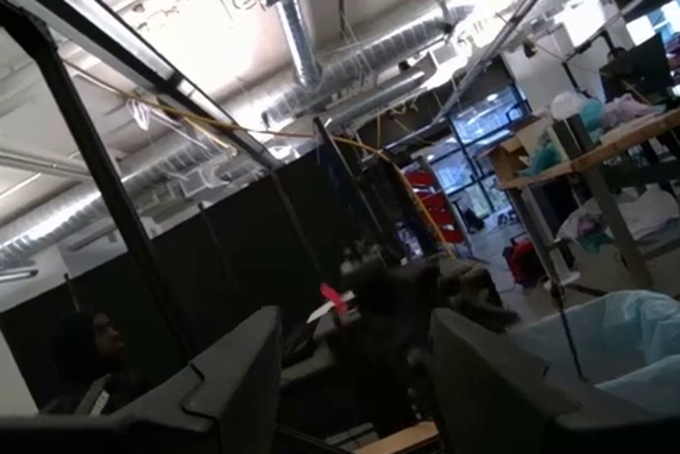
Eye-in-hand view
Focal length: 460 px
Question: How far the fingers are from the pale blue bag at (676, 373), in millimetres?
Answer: 372 mm

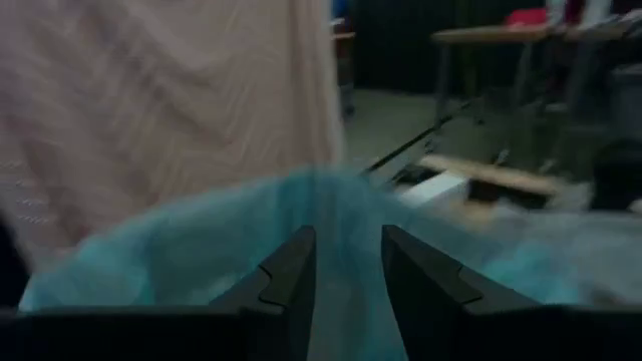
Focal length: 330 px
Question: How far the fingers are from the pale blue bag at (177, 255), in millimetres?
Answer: 142 mm

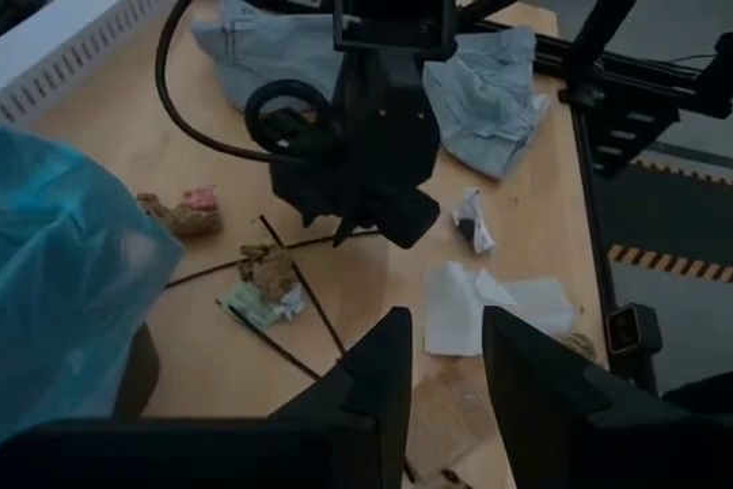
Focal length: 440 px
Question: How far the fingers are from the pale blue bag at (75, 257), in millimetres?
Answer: 173 mm

